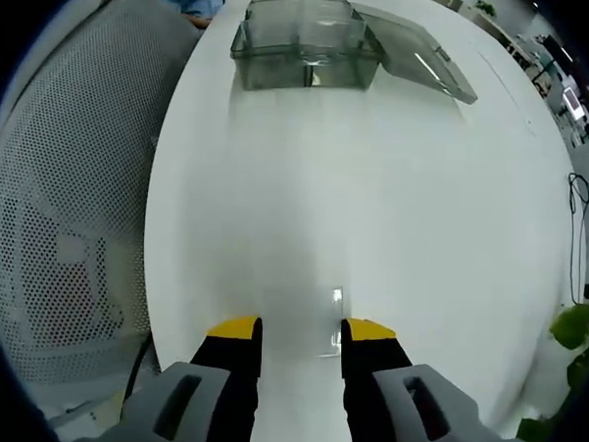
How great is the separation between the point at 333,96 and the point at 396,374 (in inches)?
7.33

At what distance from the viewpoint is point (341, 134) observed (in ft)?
0.465

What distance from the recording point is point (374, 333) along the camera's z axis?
80 millimetres

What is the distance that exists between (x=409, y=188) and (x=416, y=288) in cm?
7.1

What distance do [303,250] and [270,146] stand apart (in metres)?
0.076

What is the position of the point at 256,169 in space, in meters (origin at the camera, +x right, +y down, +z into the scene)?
(-0.026, -0.035, 0.137)

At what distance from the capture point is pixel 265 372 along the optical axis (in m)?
0.110

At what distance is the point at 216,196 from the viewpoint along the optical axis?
0.134m

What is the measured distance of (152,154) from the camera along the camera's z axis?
15.7 cm

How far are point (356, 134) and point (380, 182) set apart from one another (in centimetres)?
4.1

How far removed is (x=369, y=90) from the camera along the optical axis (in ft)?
0.498

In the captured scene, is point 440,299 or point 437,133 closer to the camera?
point 440,299

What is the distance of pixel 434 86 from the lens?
124 millimetres

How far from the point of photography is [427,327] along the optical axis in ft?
0.370

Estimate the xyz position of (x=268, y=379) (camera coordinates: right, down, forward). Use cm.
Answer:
(-1.9, 10.6, 10.9)

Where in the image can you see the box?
[301, 46]

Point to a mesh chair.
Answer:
[67, 233]
